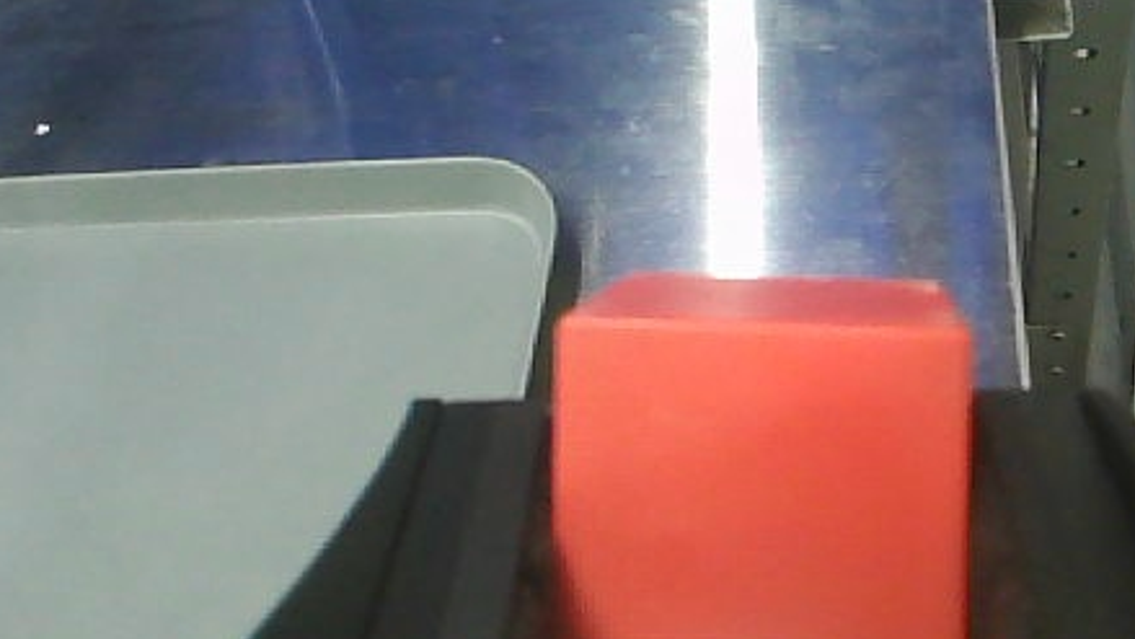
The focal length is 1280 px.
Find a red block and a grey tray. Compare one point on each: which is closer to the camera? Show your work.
Red block: pixel (761, 438), depth ≈ 10.0 cm
Grey tray: pixel (179, 358), depth ≈ 39.3 cm
Depths: 10.0 < 39.3
Closer to the camera: red block
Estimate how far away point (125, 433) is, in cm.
37.9
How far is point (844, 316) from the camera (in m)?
0.10
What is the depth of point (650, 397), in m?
0.10
